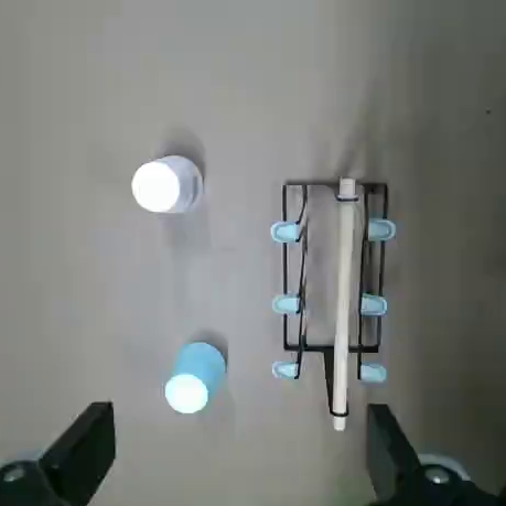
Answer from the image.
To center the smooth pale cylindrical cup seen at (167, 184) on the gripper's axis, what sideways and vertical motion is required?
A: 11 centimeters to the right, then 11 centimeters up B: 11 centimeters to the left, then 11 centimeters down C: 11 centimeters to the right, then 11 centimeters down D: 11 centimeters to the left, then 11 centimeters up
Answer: D
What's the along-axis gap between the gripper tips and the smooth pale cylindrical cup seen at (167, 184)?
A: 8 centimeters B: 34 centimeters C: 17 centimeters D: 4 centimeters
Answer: B
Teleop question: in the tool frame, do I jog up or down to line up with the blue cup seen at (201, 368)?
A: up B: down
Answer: B
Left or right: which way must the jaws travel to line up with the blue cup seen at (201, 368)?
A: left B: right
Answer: A
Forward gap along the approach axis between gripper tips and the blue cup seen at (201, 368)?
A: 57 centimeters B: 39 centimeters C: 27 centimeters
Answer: B
